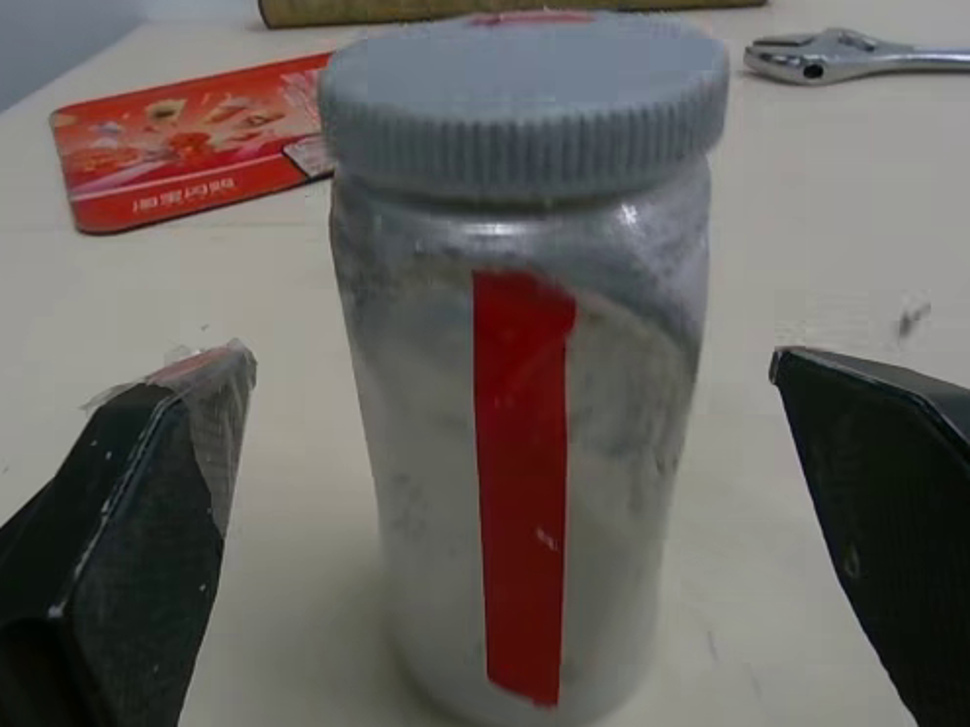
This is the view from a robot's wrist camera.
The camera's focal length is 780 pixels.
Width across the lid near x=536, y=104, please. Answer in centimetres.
Roughly 1.8 cm.
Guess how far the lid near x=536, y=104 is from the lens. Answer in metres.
The lid near x=536, y=104 sits about 0.074 m away.
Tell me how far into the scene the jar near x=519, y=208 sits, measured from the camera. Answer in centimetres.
7.7 cm from the camera.
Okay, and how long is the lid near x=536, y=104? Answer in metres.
0.040 m end to end.
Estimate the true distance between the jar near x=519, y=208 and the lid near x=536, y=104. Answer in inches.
0.4 in
